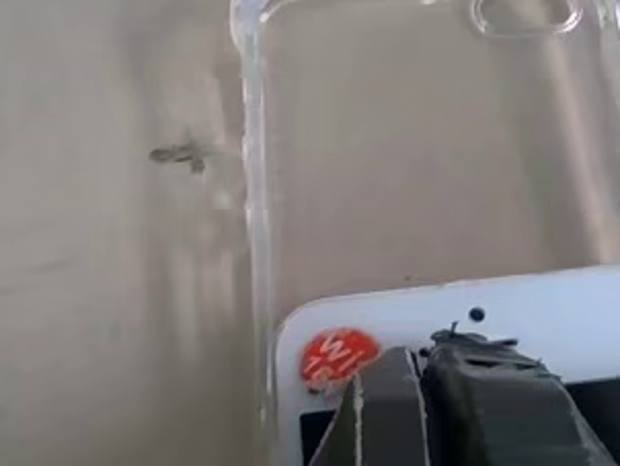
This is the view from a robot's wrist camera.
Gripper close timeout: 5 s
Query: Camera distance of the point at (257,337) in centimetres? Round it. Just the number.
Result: 11
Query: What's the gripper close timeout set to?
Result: 5 s
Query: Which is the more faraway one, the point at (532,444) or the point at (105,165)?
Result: point at (105,165)
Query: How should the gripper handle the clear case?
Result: Grip it lightly by its raised rim so the thin plastic doesn't bend or crack.
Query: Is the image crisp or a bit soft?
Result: A bit soft and blurry
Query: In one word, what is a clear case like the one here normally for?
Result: Protection
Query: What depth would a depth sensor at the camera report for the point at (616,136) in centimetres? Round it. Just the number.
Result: 12
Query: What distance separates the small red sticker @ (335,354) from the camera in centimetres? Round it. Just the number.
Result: 10
